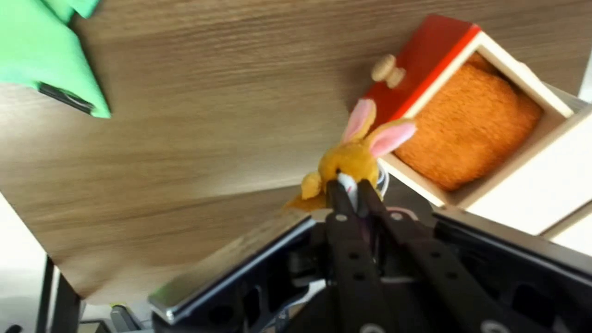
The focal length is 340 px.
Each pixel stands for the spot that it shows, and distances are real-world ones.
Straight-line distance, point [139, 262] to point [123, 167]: 0.157 m.
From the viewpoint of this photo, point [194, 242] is 0.459 m away.
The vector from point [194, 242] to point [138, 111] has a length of 0.192 m.
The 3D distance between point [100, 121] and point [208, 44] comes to 0.148 m.
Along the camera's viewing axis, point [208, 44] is 0.324 m out.
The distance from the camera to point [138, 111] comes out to 0.358 m.
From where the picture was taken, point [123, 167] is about 0.394 m away.
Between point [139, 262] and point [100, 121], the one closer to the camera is point [100, 121].
